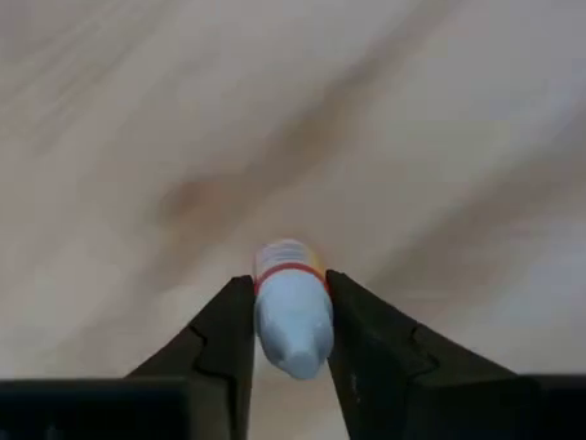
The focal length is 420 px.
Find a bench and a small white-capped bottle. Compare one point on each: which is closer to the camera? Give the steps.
Bench: at (87, 129), depth ≈ 13.6 cm
Small white-capped bottle: at (289, 303), depth ≈ 8.2 cm
Compare the depths: 8.2 < 13.6
Answer: small white-capped bottle
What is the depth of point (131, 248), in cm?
14.4
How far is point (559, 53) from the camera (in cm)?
10.9
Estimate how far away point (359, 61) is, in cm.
11.7
